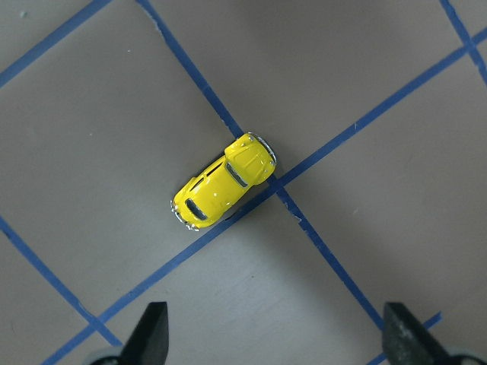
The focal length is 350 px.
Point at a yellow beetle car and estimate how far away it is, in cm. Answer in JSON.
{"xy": [247, 163], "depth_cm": 31.3}
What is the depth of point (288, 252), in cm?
36.6
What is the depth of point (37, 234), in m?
0.34
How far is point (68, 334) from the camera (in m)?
0.36
